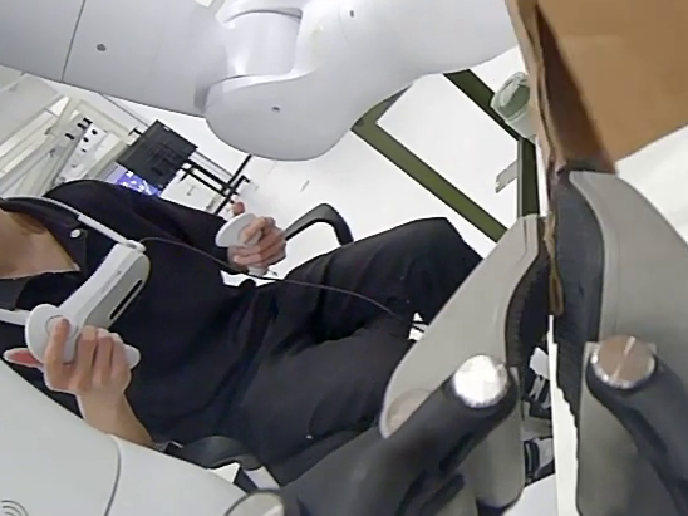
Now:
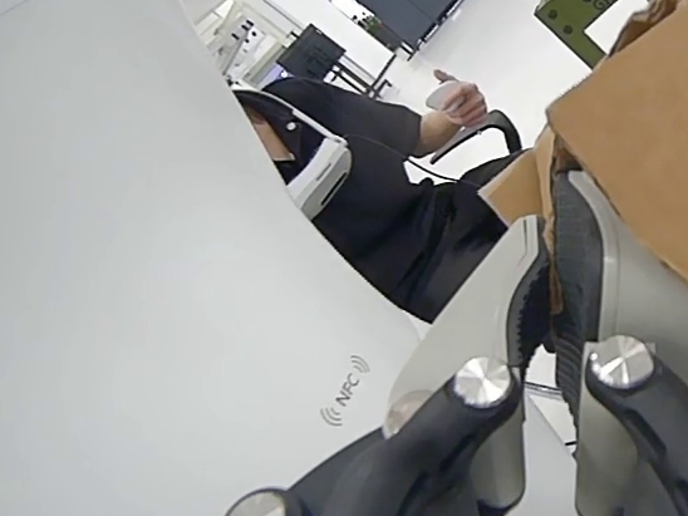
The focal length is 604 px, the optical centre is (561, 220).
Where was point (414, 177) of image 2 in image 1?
[231, 279]
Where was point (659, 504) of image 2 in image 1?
on the gripper
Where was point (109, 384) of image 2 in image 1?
out of view
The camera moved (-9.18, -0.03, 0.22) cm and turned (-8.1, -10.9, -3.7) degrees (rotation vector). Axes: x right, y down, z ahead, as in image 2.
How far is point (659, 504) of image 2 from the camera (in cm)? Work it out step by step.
In image 1: it moves with the camera, so can't triangulate
Estimated depth ≈ 7.7 cm
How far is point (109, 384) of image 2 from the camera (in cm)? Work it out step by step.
In image 1: out of view, so can't triangulate
Estimated depth ≈ 23.3 cm
